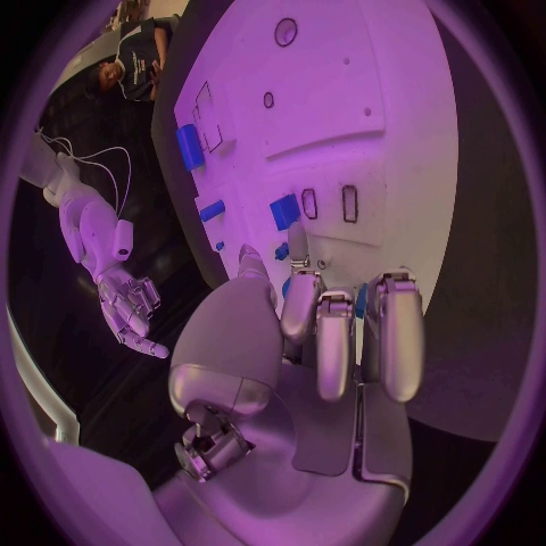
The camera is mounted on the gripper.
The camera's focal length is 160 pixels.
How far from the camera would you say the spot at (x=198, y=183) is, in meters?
0.273 m

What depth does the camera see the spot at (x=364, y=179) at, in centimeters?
9.2 cm

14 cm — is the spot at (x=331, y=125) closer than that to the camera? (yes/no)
yes

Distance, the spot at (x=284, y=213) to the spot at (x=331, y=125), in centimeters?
6.8 cm

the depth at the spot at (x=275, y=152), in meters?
0.129 m

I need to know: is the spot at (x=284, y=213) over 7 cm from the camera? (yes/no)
yes

